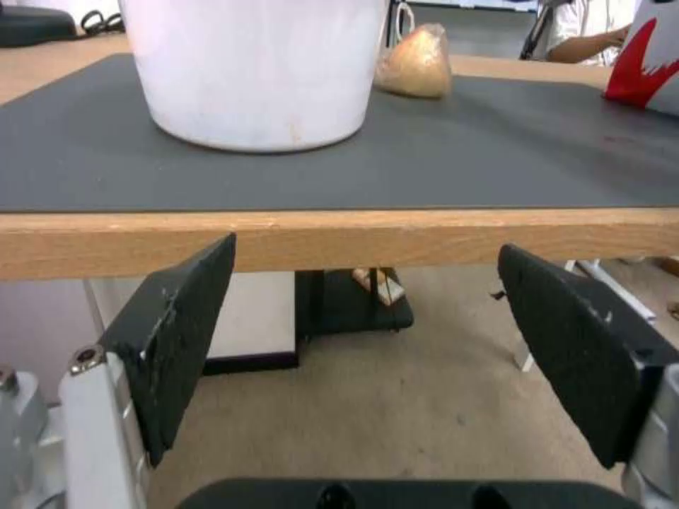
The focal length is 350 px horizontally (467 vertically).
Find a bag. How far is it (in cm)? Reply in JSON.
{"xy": [644, 76], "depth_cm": 48.4}
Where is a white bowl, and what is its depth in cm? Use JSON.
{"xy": [241, 75], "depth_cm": 23.5}
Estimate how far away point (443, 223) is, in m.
0.234
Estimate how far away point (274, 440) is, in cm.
96.0
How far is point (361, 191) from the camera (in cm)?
24.9
